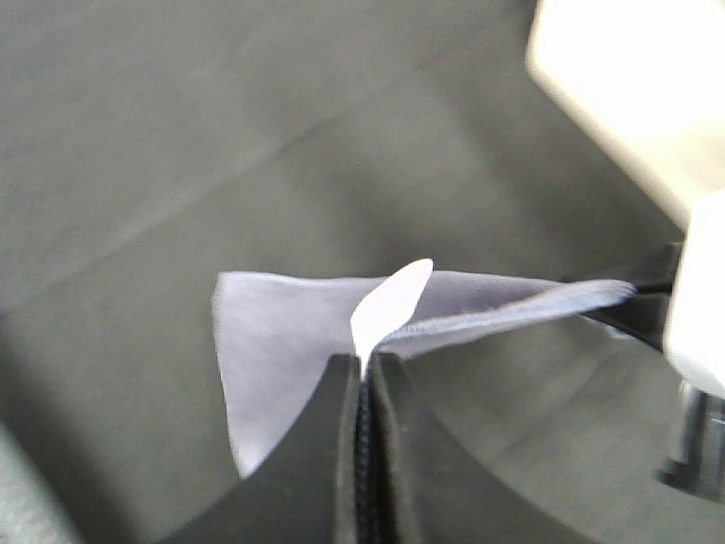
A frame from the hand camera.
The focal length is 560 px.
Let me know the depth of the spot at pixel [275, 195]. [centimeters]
51 cm

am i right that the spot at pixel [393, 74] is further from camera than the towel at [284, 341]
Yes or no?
yes

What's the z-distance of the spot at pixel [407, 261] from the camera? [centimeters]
48 cm

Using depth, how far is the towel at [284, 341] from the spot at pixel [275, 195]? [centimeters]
14 cm

